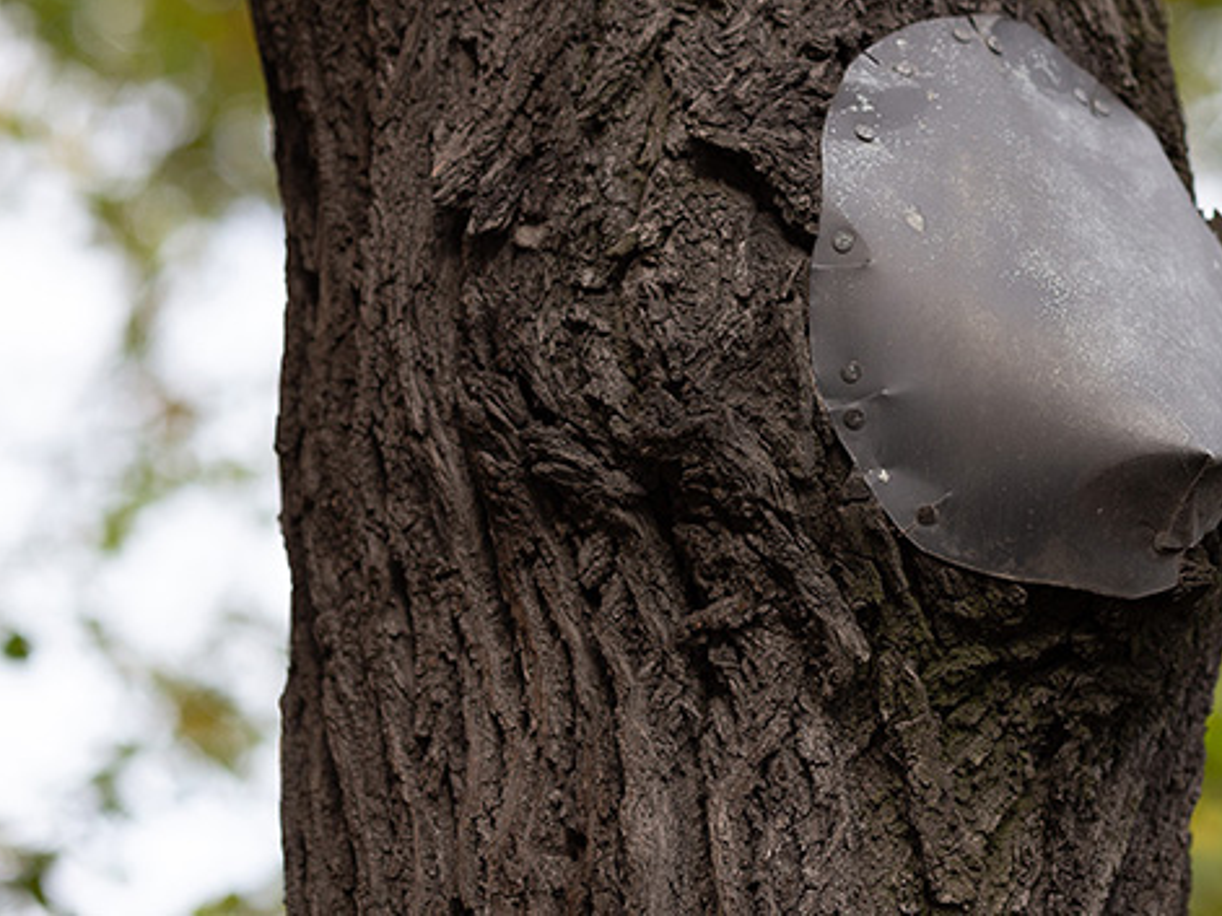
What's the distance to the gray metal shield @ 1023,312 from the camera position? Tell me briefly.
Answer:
Around 1110 millimetres.
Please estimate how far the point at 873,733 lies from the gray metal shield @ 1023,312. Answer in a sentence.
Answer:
I'd say 187 millimetres.
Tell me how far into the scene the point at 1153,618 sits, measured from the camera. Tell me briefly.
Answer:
1131 millimetres, roughly.
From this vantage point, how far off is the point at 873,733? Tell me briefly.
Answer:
Close to 1087 millimetres.
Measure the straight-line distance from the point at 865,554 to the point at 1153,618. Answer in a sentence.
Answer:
I get 136 millimetres.
